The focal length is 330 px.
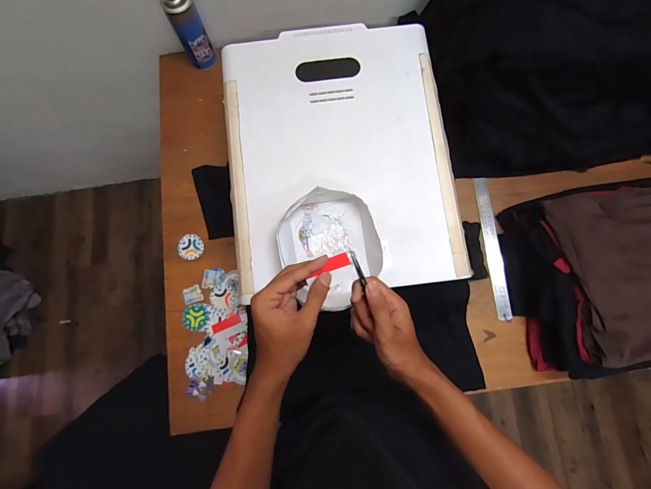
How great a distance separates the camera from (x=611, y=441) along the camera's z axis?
137.0 cm

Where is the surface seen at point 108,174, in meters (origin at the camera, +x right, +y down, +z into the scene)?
(-1.129, -0.364, 1.700)

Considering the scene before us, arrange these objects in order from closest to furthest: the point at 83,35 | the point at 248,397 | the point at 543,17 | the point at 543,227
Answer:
the point at 248,397
the point at 543,17
the point at 543,227
the point at 83,35

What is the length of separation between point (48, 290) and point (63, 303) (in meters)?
0.131

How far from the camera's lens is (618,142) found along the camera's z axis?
0.694 metres

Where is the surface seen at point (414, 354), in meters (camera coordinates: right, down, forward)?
(0.105, 0.129, 0.383)

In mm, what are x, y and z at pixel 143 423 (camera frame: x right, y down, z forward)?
(-767, 755, 1379)

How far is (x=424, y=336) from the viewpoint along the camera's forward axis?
68.1 centimetres

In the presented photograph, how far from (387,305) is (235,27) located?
2.611ft

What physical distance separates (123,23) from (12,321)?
4.711 feet

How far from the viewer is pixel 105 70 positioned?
151.9 cm

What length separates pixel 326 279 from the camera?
386mm

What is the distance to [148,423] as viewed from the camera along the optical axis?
54.60 inches

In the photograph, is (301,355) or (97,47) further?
(97,47)

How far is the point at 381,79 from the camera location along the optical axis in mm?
615

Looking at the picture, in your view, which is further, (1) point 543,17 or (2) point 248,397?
(1) point 543,17

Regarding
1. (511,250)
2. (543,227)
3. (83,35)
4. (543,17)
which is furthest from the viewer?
(83,35)

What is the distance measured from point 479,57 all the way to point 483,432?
1.980 feet

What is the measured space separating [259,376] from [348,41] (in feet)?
2.017

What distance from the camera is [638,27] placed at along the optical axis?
0.504 m

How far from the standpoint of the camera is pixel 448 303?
68.0 cm

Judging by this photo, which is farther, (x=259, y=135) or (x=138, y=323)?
(x=138, y=323)

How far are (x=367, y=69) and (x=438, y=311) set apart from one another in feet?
1.645
